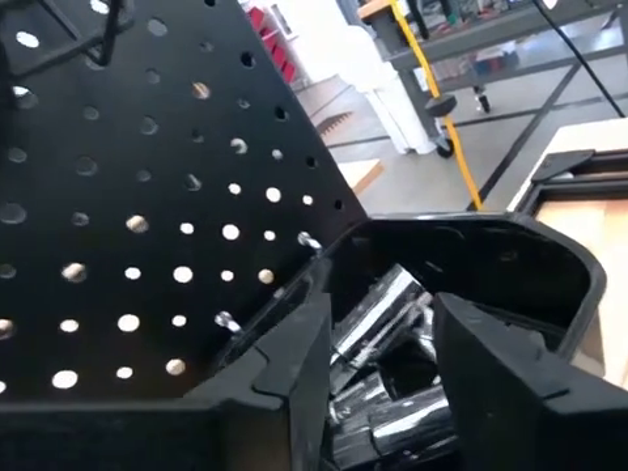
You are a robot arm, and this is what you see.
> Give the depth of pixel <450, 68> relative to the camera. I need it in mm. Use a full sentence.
In this image, the depth of pixel <450, 68> is roughly 2425 mm.
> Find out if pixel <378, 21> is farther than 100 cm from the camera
yep
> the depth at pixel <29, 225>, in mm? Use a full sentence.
In this image, the depth of pixel <29, 225> is roughly 145 mm.
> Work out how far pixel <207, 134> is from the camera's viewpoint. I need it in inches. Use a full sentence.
The range from the camera to pixel <207, 134> is 6.9 in.
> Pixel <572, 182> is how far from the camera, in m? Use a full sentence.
The z-distance from the camera to pixel <572, 182> is 0.470 m.
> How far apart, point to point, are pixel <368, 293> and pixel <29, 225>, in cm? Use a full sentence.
Measured in 3D, the distance from pixel <368, 293> to pixel <29, 225> is 12.2 cm.
